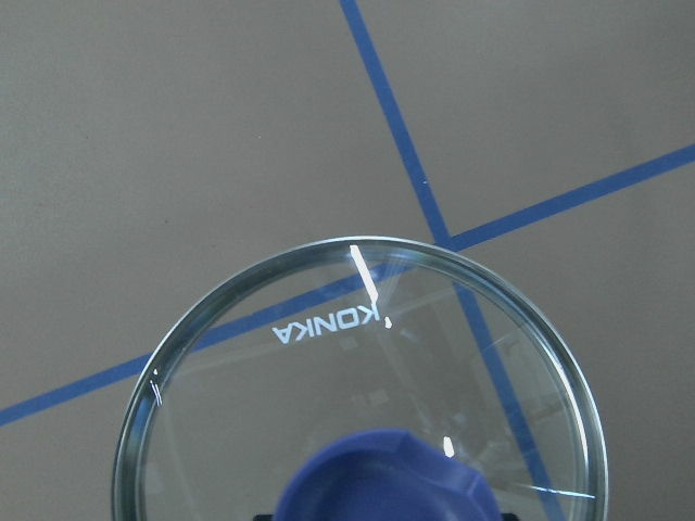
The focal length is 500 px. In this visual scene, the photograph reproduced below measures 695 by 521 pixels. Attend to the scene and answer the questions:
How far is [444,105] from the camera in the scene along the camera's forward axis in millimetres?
319

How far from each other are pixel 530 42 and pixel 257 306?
0.773ft

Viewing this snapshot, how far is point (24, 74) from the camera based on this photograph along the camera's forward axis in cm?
34.6

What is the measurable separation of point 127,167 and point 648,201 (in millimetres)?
331

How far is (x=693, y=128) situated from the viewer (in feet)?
0.997

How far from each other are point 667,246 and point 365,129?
19.7 cm

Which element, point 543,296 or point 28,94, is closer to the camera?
point 543,296

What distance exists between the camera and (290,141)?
32.7 cm

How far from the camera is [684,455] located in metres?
0.296

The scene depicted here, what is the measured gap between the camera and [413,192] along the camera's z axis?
12.51 inches

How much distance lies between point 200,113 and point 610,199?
0.872ft

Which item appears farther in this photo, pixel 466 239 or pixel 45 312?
pixel 45 312

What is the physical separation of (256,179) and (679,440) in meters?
0.302

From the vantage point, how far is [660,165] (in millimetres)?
305

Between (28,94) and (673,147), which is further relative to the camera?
(28,94)

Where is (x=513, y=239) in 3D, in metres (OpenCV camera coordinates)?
(0.102, -0.014, 0.311)

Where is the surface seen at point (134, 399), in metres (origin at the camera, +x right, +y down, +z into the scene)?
(-0.084, 0.054, 0.199)

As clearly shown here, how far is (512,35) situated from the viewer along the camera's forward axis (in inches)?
12.47

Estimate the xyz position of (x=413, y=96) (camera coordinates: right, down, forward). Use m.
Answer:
(0.042, -0.106, 0.321)

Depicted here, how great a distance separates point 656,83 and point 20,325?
0.438 meters

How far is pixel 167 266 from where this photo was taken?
1.084 feet
